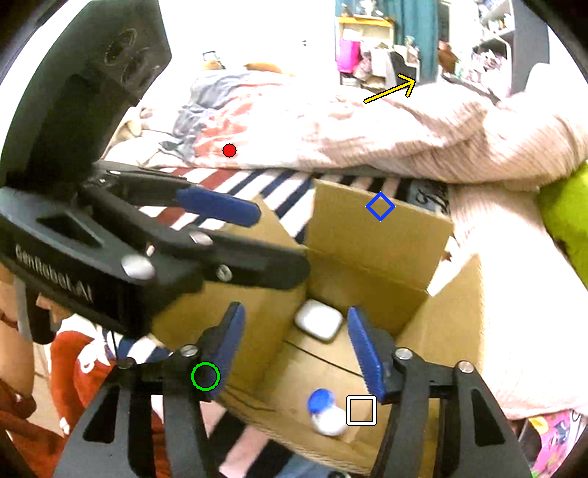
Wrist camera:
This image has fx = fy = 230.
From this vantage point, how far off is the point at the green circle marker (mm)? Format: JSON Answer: {"result_mm": 64}
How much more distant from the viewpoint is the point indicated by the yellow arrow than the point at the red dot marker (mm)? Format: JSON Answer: {"result_mm": 982}
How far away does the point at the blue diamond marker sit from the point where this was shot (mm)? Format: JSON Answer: {"result_mm": 173}
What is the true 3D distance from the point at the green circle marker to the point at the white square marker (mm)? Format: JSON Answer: {"result_mm": 216}
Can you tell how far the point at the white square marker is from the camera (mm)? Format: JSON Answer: {"result_mm": 197}
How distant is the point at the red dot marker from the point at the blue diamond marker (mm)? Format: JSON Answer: {"result_mm": 479}
